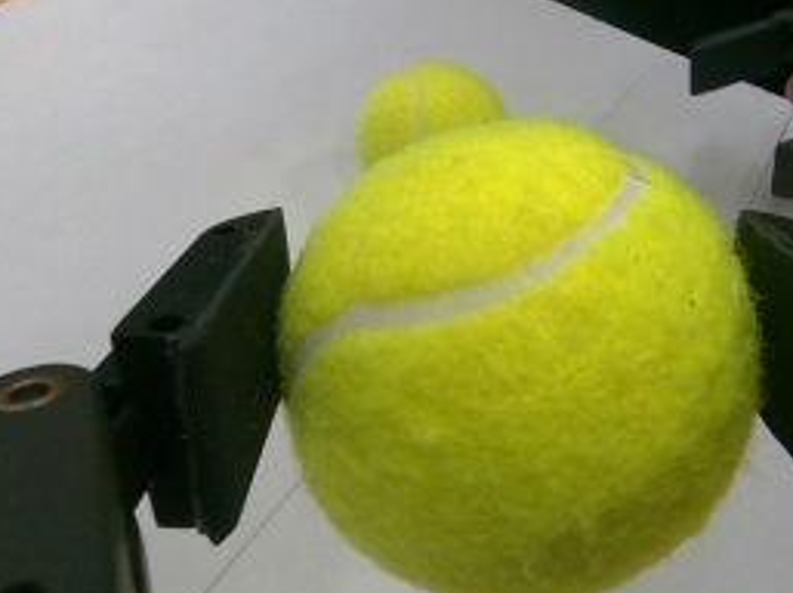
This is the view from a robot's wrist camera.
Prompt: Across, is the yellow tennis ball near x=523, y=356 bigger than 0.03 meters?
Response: yes

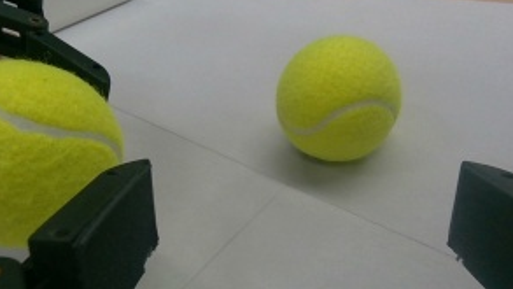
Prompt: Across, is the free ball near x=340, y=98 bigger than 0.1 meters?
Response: no

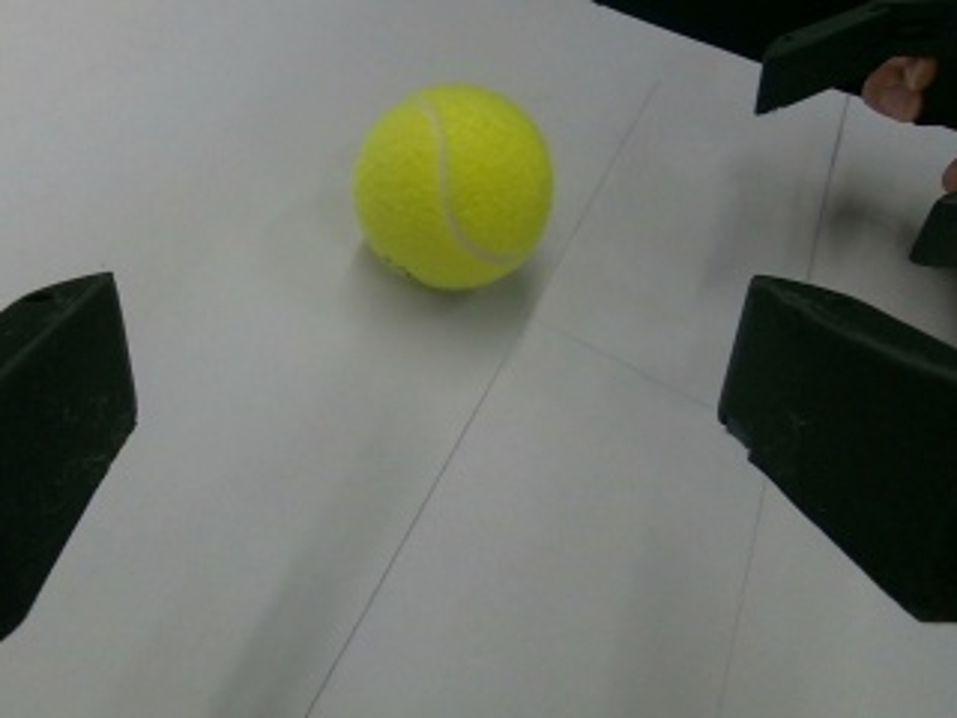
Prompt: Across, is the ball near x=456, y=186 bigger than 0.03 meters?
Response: yes

